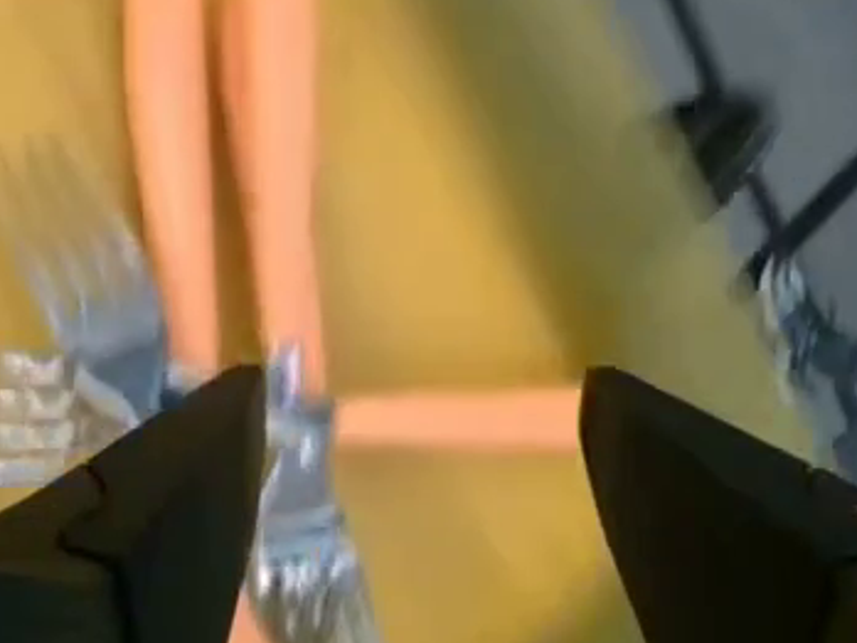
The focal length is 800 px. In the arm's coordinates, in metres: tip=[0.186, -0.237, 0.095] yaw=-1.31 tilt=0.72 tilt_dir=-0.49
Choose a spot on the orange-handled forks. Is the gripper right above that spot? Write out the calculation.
Orange-handled forks: at (247, 92)
Spot straight below the gripper: (179, 392)
Offset right in the image: about 0.006 m
Offset up in the image: about 0.071 m
Image right, in the arm's axes = (cos(yaw), sin(yaw)) = (cos(-1.31), sin(-1.31)) = (0.258, -0.966)
Image up, in the arm's axes = (-sin(yaw), cos(yaw)) = (0.966, 0.258)
Move = offset right * image right + offset up * image up = 0.006 * (0.258, -0.966) + 0.071 * (0.966, 0.258) = (0.070, 0.013) m
Target = tip + move = (0.186, -0.237) + (0.070, 0.013) = (0.256, -0.224) m
Distance to move = sqrt(0.070^2 + 0.013^2) = 0.071 m
Lined up (within 0.02 m)? 0.071 >= 0.02, so no
